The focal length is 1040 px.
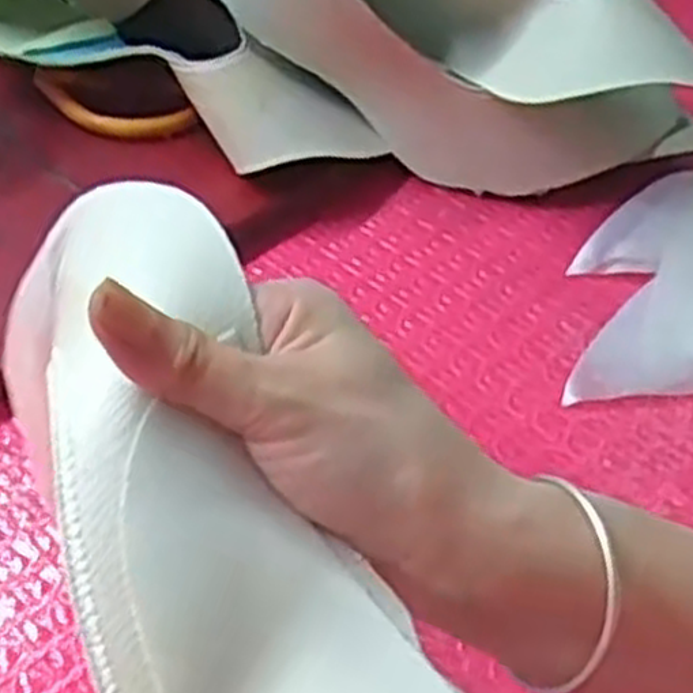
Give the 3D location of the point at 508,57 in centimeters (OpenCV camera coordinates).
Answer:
(8.5, -15.2, 56.9)

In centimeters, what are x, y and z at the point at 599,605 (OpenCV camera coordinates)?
(6.4, 6.6, 26.6)

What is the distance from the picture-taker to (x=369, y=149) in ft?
1.904

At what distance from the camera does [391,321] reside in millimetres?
511

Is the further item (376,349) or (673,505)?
(673,505)

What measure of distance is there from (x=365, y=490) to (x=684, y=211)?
1.163 feet

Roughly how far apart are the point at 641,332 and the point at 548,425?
72mm

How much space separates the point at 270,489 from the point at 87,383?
5.2 cm

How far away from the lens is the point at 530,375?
488 millimetres

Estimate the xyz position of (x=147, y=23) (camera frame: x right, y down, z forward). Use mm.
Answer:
(-131, -211, 691)

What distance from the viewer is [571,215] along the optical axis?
0.571 meters

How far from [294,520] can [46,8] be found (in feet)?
1.583

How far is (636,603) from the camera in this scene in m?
0.266

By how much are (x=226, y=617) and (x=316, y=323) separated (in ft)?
0.254

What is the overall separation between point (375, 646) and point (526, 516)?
0.050 meters

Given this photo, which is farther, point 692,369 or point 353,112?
point 353,112

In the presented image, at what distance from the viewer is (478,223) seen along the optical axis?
0.573m

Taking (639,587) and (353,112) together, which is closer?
(639,587)

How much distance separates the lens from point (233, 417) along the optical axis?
0.807 feet

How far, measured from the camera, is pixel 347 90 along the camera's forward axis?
568mm

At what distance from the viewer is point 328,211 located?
1.851 feet

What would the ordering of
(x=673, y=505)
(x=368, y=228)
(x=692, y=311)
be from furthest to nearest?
(x=368, y=228), (x=692, y=311), (x=673, y=505)

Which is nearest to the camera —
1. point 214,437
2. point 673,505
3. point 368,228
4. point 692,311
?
point 214,437
